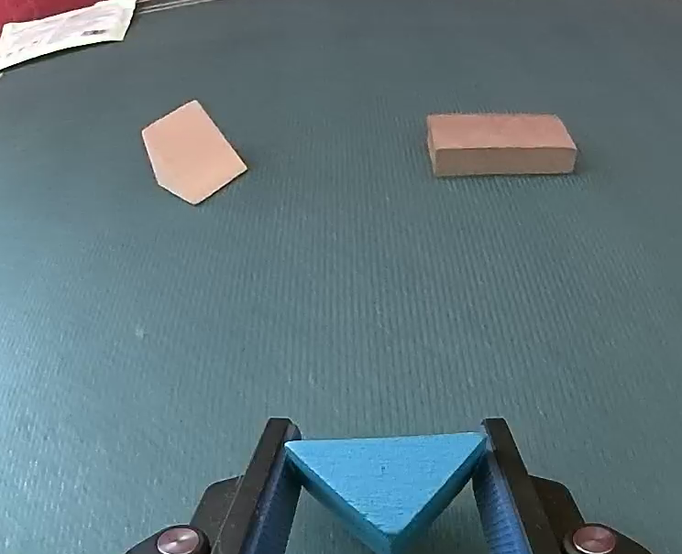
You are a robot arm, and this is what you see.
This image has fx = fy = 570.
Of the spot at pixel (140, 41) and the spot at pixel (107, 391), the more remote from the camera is the spot at pixel (140, 41).
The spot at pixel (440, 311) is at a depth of 17 cm.
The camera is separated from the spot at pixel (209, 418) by 15 cm.
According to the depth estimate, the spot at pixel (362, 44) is 33 cm from the camera.
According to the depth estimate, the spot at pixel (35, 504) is 14 cm from the camera.
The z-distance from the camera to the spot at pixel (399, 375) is 16 cm.
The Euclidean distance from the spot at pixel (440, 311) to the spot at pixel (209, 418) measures 8 cm.
